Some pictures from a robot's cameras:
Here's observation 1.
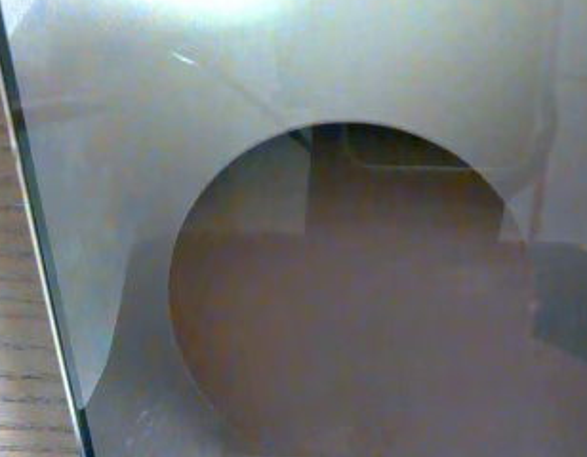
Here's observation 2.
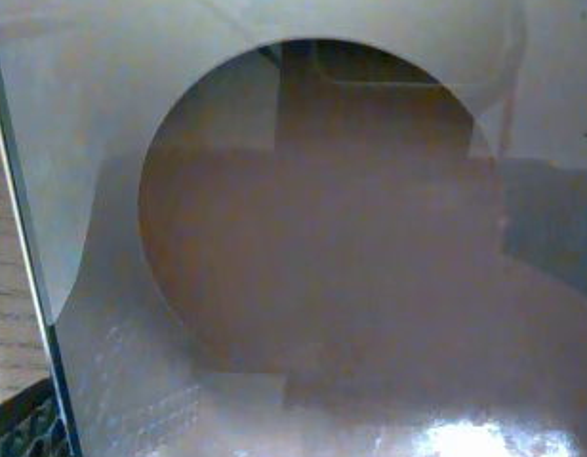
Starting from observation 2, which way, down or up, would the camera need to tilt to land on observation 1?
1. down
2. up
2.
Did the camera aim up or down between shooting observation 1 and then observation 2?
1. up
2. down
2.
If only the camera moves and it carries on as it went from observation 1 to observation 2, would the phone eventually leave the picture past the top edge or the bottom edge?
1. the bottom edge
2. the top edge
2.
